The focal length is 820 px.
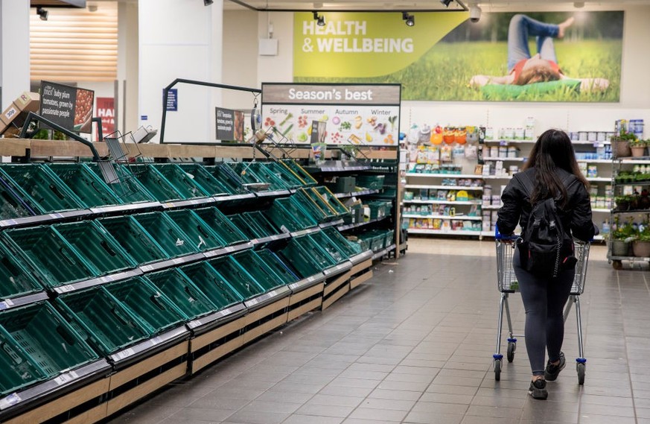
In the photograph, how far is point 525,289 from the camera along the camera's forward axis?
467 centimetres

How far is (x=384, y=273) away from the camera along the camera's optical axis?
10.2 meters

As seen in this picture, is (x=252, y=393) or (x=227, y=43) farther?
(x=227, y=43)

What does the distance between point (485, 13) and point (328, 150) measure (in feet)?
24.1

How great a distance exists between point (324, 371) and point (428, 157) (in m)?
11.1

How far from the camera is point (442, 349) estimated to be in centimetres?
600

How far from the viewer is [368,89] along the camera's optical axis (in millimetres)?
10852

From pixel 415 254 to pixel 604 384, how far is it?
7638 millimetres

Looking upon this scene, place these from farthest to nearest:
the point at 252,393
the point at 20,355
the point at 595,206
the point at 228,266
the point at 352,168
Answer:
the point at 595,206
the point at 352,168
the point at 228,266
the point at 252,393
the point at 20,355

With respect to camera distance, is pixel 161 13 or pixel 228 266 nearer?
pixel 228 266

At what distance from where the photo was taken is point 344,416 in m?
4.32

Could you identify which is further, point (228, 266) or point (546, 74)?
point (546, 74)

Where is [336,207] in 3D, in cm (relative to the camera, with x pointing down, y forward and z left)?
(-5, 855, -12)

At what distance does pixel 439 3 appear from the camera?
16641 mm

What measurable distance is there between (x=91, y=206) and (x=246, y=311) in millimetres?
1405

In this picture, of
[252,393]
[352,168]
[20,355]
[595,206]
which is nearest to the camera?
[20,355]

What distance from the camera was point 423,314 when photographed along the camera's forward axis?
746 centimetres

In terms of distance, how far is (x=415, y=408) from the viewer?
4.48 meters

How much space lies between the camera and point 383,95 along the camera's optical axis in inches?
427

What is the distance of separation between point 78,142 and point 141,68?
7.14m

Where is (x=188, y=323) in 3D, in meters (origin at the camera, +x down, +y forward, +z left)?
(0.65, 4.79, 0.80)

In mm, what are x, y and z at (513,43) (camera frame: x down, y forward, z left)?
(-3267, 16000, -3657)

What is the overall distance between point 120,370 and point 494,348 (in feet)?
9.96
